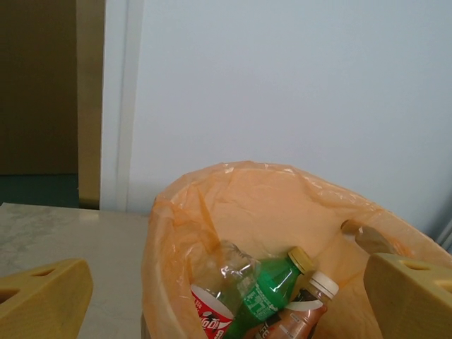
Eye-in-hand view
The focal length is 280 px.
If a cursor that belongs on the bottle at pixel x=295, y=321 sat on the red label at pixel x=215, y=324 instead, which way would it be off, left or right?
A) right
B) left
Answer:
B) left
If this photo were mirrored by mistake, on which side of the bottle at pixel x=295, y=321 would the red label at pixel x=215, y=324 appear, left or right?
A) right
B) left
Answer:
A) right
